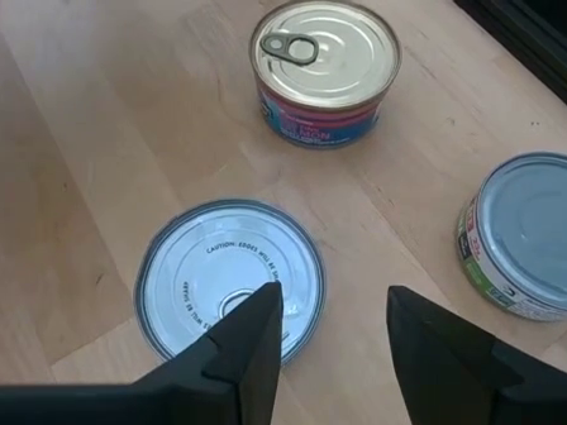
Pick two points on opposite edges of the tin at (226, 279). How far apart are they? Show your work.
Physical size ≈ 8.4 cm
Endpoints: (138, 275), (324, 285)
Apparent size = √((324 − 138)² + (285 − 275)²) = 186 px
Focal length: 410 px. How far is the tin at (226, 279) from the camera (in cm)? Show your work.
Depth = focal length × physical size / apparent size = 410 × 8.4 / 186 = 18.5 cm
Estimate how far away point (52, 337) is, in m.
0.201
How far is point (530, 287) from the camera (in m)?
0.186
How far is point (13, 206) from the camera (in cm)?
22.8
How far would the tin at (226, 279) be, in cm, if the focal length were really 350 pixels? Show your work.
Depth = focal length × physical size / apparent size = 350 × 8.4 / 186 = 15.8 cm
